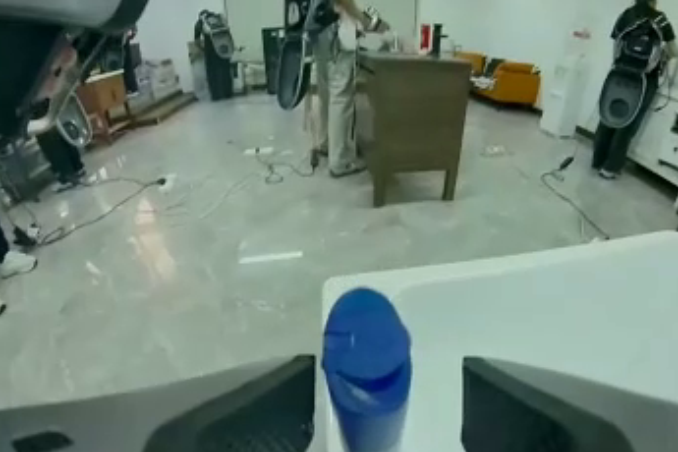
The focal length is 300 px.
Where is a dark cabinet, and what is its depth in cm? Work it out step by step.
Location: (415, 124)
Endpoints: (370, 128), (462, 128)
Size in pixels = 462 - 370 = 92 px
Actual size ≈ 47.2 cm
Depth = focal length · actual size / size in pixels = 300 · 47.2 / 92 = 153.9 cm
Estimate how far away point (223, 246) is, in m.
1.372
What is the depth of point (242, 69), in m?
4.721
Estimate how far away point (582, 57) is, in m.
2.571
